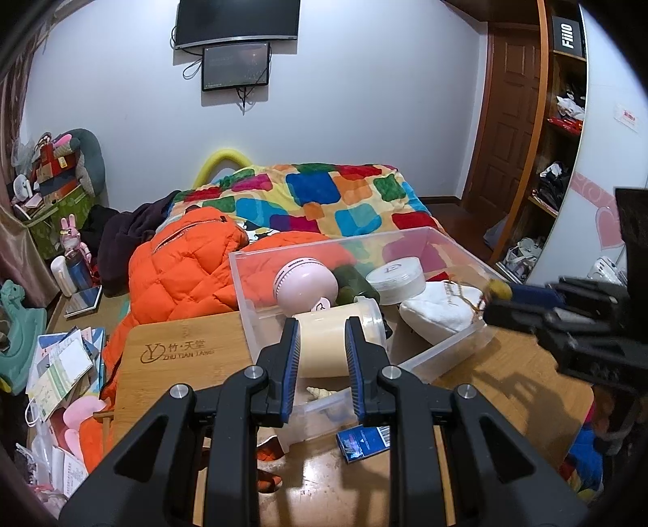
Along the camera's viewing axis, point (427, 138) is 1.80m out.
Point (418, 121) is at a depth of 1.68m.
The camera sees point (442, 346) at a depth of 0.15m.
Point (418, 121) and point (440, 144) are 0.35m apart.
Point (307, 260) sits 0.24m from the camera.
Relative to the camera, point (287, 140) sits at a depth of 1.49m.
The depth of point (305, 261) is 0.24m.
